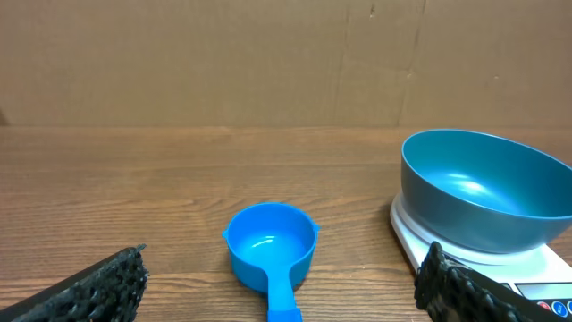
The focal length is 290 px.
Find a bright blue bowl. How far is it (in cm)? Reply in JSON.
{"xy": [271, 233], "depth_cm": 32.2}
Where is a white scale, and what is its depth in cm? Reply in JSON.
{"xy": [533, 272], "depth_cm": 27.7}
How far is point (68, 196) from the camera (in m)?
0.386
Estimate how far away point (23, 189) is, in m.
0.397
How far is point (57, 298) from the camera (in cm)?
6.3
